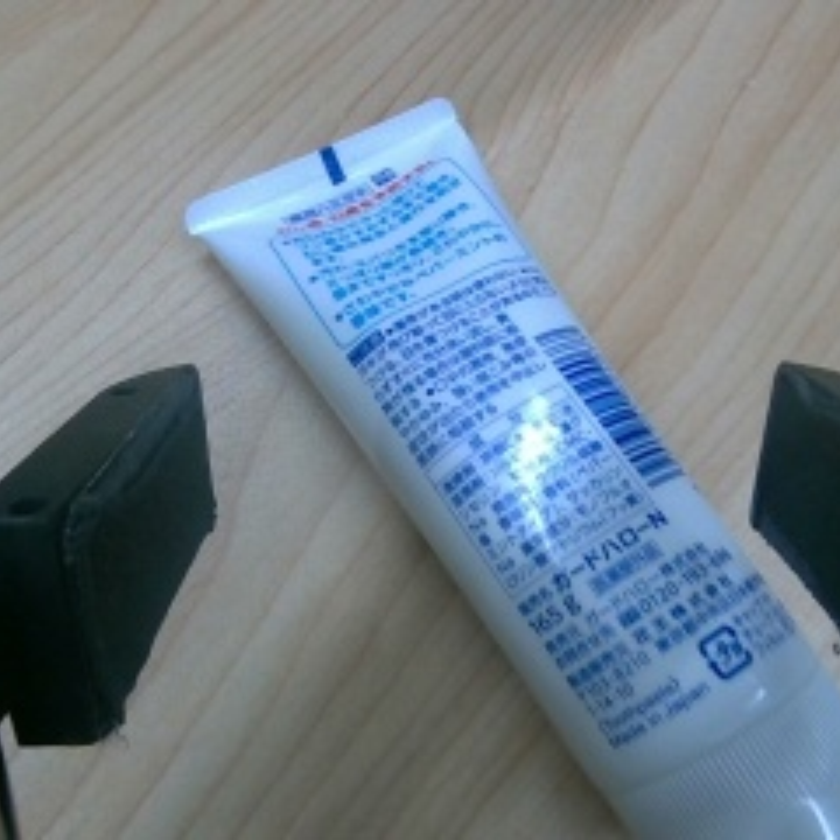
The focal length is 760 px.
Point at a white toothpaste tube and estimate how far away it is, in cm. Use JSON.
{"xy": [365, 239], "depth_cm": 13.2}
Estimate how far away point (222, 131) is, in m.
0.17
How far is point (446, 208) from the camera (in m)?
0.13
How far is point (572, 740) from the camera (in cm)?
11.2
